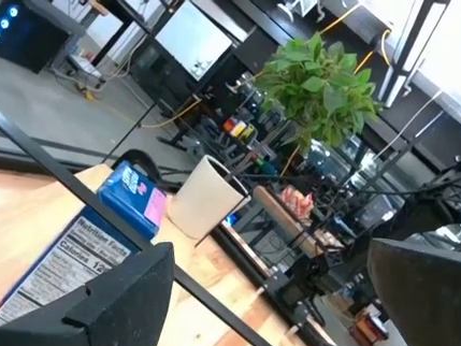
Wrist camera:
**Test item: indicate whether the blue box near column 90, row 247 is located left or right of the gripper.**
left

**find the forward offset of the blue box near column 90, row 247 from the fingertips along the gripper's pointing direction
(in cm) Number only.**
7.5

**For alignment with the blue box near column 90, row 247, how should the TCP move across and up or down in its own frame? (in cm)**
left 9.3 / down 3.9

